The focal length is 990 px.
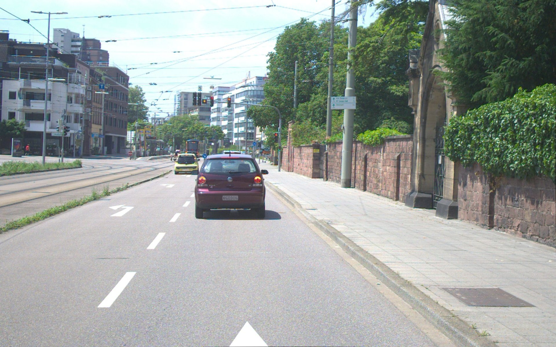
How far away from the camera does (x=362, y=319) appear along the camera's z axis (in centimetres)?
896

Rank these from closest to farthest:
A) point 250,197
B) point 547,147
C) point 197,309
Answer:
point 197,309 < point 547,147 < point 250,197

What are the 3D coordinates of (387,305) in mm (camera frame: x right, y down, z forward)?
(1111, 1343, 9878)

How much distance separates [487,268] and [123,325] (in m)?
5.34

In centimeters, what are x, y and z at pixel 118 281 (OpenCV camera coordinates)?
(-183, 129, 1151)

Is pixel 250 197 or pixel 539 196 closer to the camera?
pixel 539 196

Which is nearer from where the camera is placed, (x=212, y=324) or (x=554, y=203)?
(x=212, y=324)

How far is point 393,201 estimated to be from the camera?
28.2 m

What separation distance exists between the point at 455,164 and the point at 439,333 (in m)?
14.3

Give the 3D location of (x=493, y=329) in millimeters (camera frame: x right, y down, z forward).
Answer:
(1766, 1288, 8073)

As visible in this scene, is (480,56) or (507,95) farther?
(480,56)

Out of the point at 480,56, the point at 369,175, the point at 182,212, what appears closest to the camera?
the point at 480,56

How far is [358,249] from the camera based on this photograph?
14.7 meters

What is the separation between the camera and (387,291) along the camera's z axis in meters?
10.9

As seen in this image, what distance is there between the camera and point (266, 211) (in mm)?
24661

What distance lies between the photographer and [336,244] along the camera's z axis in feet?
53.0

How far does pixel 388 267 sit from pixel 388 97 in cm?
6720

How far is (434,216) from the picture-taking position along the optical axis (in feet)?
73.0

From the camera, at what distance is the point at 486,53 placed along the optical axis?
19.5 m

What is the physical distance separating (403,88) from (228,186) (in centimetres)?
5540

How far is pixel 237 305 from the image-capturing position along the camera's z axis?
32.0 ft

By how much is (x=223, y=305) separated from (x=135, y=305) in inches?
35.1

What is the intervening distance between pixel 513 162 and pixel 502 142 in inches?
22.9
